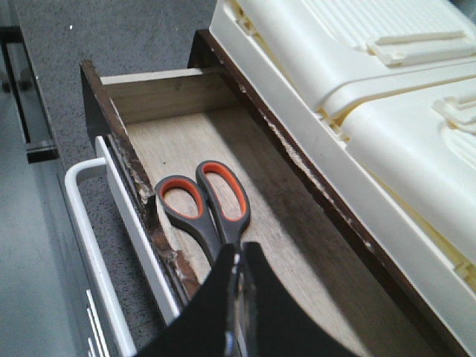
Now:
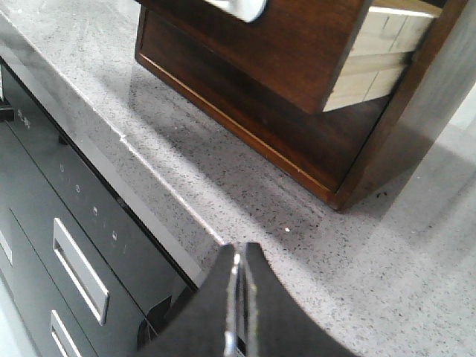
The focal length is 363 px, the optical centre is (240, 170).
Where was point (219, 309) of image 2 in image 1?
on the gripper
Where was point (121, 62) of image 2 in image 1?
hidden
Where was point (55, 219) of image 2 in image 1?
[87, 288]
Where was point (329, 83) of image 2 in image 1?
out of view
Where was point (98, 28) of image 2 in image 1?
hidden
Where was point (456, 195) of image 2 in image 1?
out of view
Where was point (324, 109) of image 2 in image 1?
out of view
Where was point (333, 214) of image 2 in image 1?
out of view
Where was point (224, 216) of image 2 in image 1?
out of view
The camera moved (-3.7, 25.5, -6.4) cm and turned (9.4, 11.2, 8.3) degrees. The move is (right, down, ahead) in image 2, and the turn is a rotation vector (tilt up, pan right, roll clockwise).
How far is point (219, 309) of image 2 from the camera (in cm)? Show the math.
Match in image 1: it moves with the camera, so can't triangulate
Estimated depth: about 7.6 cm
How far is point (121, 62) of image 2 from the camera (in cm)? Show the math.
Match in image 1: hidden, so can't triangulate
Estimated depth: about 49.2 cm
